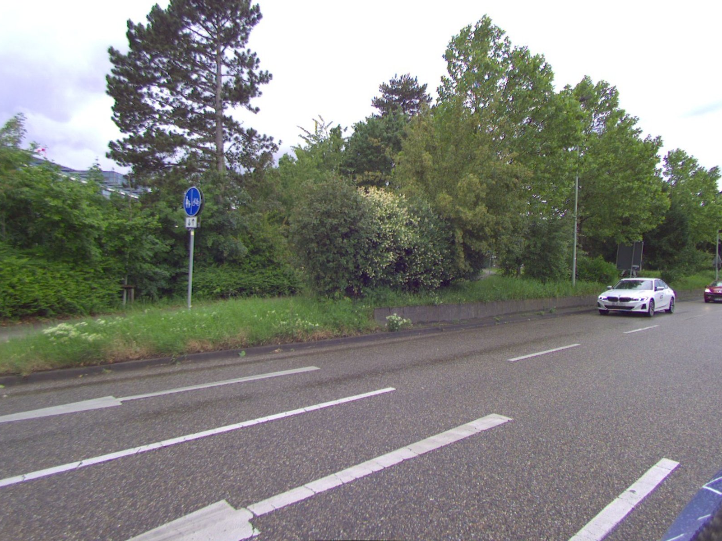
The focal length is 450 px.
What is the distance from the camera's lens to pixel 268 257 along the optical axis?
19.7 metres

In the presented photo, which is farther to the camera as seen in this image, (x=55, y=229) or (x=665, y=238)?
(x=665, y=238)

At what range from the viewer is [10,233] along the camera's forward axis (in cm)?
1175

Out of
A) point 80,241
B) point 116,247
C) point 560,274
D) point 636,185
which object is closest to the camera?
point 80,241

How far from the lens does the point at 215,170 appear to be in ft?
57.7

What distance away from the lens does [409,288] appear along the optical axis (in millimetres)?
13826

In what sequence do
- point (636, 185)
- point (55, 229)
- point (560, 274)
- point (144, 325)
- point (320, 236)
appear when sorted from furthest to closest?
point (636, 185)
point (560, 274)
point (55, 229)
point (320, 236)
point (144, 325)

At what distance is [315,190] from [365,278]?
2.88m

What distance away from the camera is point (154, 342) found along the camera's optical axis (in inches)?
290

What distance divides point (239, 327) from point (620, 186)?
20.9 metres

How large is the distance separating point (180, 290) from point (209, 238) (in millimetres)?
2217

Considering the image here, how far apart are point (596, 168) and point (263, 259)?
16262 mm

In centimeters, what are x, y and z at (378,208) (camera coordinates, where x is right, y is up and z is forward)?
(48, 161, 1201)

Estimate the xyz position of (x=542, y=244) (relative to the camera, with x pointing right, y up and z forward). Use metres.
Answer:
(7.59, 1.05, 18.76)

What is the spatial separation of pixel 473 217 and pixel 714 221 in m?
31.7

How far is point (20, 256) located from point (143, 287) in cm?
465

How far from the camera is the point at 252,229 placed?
19.2 meters

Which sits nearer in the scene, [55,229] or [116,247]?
[55,229]

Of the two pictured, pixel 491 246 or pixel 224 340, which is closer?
pixel 224 340

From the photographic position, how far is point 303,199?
36.0 feet

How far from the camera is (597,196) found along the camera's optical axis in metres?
25.8

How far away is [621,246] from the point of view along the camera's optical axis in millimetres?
26127

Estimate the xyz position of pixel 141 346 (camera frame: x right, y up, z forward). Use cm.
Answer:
(-357, -119, 727)
